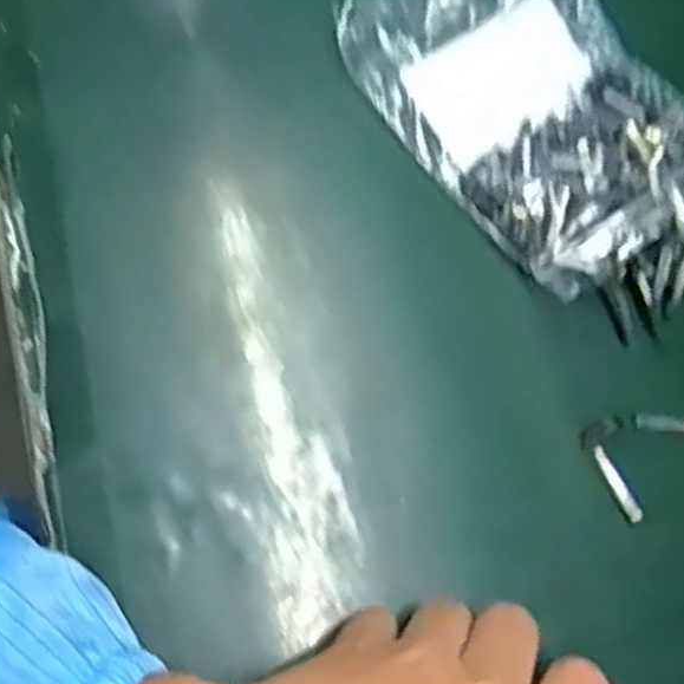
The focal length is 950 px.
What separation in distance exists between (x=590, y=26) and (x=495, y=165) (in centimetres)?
7.6

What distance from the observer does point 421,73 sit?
39.9 cm

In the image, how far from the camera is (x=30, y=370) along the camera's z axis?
34.2cm

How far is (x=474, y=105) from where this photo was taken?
398 mm

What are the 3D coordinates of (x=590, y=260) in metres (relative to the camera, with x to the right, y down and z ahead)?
(0.088, -0.028, 0.375)

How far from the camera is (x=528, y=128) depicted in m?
0.399

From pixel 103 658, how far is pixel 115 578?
0.086 m

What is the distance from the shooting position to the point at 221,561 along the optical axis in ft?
1.069

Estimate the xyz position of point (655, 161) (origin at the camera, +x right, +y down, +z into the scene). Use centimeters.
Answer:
(11.5, -6.6, 39.6)

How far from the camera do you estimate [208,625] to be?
318 millimetres

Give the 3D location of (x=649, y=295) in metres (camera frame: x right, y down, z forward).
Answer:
(0.110, -0.015, 0.381)

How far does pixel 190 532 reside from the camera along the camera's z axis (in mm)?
328

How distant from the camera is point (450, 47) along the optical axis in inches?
15.95

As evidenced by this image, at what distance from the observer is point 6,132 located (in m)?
0.376
